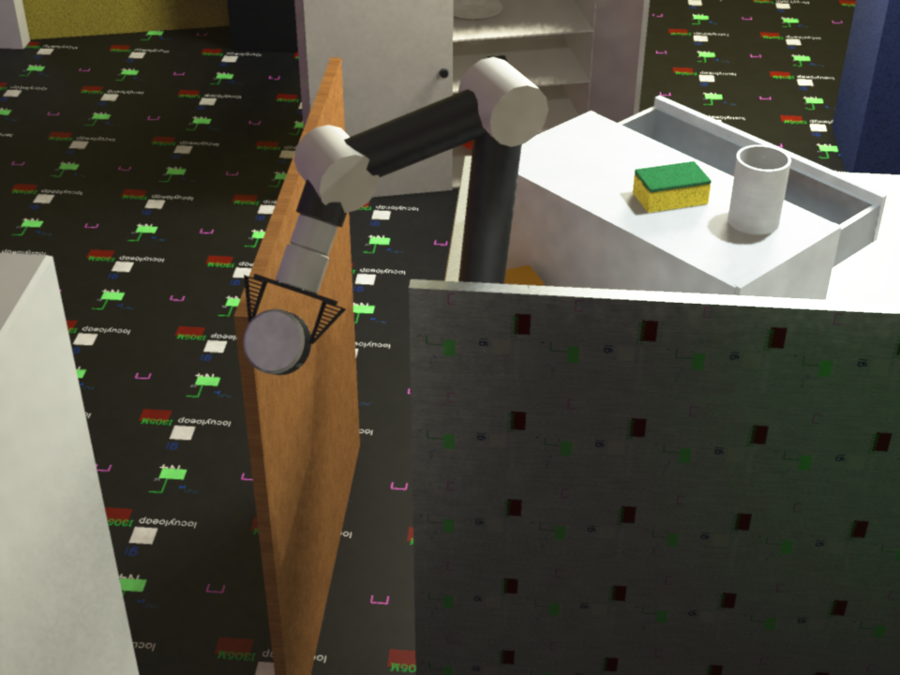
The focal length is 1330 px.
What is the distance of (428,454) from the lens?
6.197 ft

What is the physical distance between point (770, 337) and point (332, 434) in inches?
43.26

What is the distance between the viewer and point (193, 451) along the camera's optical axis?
9.811 ft

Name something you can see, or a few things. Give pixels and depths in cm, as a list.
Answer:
- sponge (671, 187): 194.2 cm
- mug (758, 189): 187.0 cm

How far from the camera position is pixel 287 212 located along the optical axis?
6.630 feet

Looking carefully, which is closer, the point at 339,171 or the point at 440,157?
the point at 339,171

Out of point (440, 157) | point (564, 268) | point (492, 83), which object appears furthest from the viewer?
point (440, 157)

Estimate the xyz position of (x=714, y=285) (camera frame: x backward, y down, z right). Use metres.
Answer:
(-1.832, -0.072, 0.364)

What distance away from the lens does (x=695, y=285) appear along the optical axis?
186.1 centimetres

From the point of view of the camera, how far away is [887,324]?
169.2cm

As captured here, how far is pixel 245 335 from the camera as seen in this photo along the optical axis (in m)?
1.742

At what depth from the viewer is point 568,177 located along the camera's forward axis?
80.45 inches

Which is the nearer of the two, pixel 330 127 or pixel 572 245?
pixel 330 127

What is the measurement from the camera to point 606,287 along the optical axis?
200.5 centimetres

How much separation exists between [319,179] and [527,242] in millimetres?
499

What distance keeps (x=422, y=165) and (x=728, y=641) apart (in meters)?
2.099

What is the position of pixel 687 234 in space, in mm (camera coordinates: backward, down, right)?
(-1912, -147, 341)

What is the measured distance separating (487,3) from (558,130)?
179.0 cm
